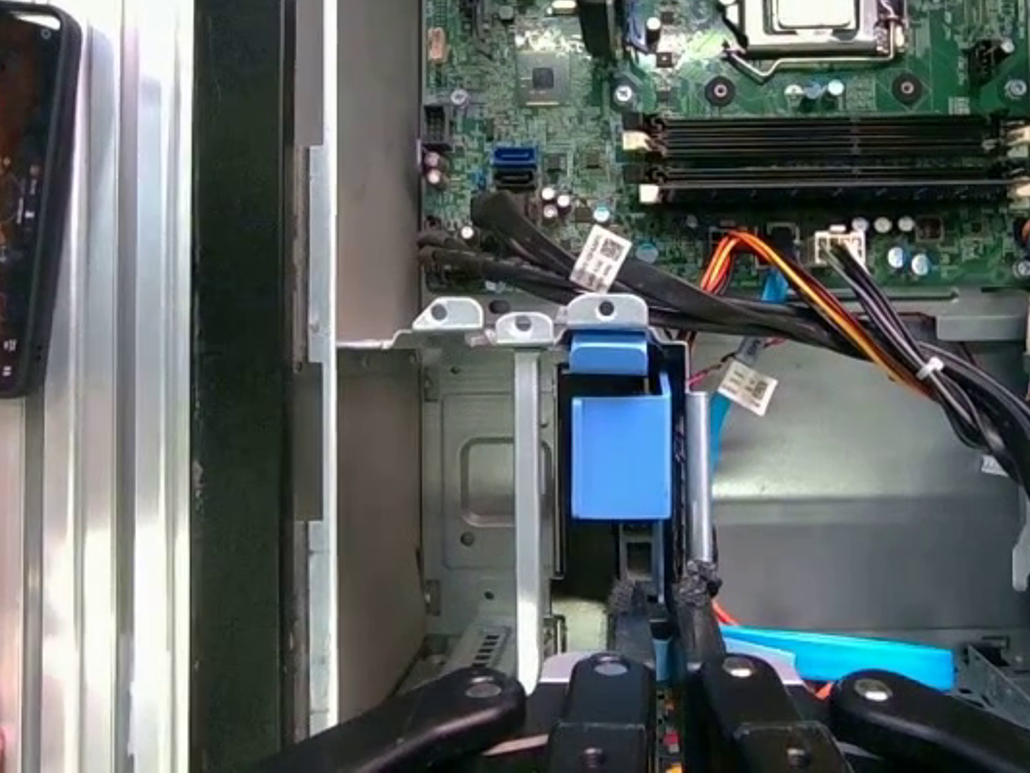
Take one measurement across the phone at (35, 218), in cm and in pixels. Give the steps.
Actual size ≈ 16.2 cm
Opposite edges: (35, 4), (35, 388)
Size in the image = 388 − 4 = 384 px
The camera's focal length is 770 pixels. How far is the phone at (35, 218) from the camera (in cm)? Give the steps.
Distance = focal length × actual size / size in the image = 770 × 16.2 / 384 = 32.5 cm
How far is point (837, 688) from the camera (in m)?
0.108
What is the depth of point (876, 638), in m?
0.315
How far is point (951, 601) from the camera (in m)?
0.314
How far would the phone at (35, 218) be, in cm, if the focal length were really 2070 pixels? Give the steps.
Distance = focal length × actual size / size in the image = 2070 × 16.2 / 384 = 87.3 cm
